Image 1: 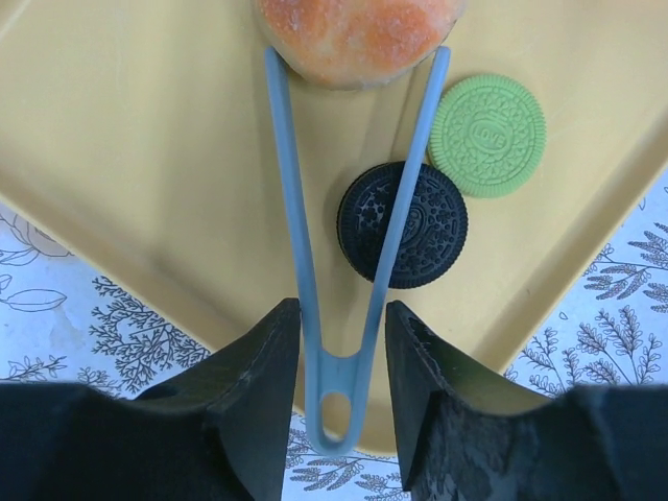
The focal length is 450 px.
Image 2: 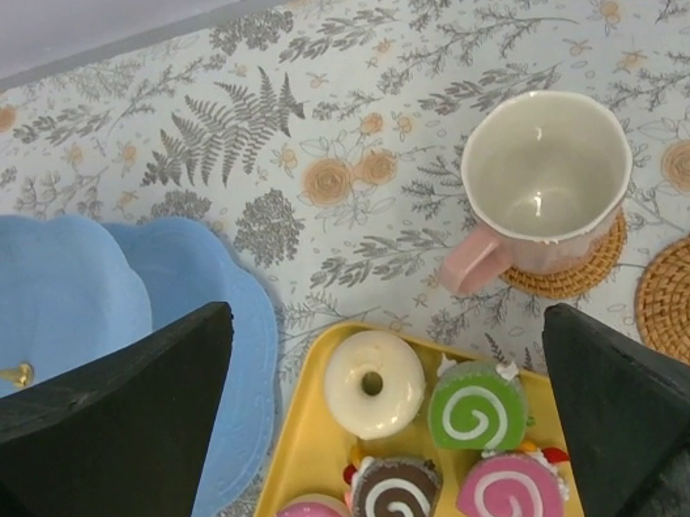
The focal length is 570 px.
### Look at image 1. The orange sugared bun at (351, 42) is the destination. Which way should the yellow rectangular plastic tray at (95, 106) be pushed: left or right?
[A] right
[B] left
A

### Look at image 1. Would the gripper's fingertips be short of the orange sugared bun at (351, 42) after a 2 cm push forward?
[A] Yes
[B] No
A

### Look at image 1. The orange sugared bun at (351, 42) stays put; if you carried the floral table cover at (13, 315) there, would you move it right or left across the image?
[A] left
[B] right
B

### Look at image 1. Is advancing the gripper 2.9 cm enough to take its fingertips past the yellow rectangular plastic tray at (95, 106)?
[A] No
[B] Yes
A

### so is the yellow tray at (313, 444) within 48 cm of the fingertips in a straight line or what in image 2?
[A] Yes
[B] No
A

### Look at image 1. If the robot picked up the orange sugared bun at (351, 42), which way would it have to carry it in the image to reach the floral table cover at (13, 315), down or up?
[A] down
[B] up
A

